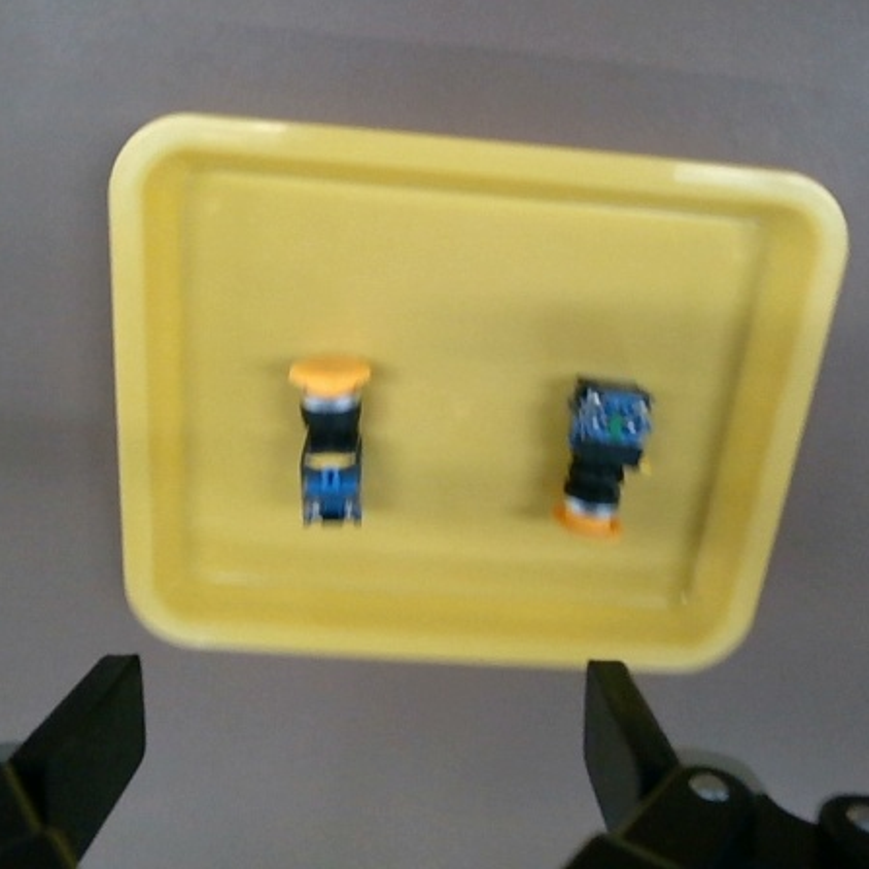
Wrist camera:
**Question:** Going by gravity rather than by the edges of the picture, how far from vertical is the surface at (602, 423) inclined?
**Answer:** 77 degrees.

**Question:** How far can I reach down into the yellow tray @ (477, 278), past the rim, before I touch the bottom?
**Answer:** 23 mm.

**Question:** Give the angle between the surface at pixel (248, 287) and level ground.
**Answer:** 1 degree.

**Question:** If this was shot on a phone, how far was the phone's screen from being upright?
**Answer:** 70 degrees.

